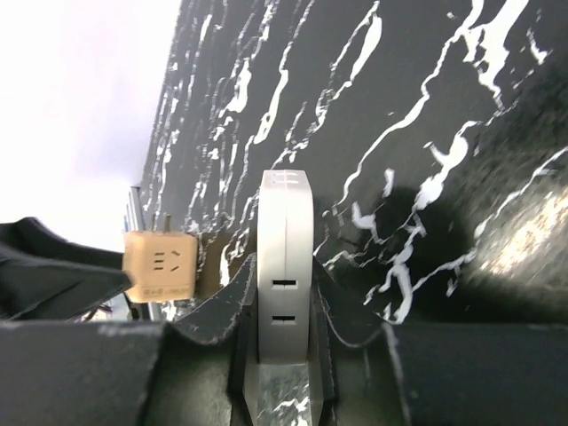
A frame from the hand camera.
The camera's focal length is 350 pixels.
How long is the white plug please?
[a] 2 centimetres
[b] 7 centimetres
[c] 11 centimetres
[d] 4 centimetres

[b] 7 centimetres

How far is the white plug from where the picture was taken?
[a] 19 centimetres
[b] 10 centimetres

[b] 10 centimetres

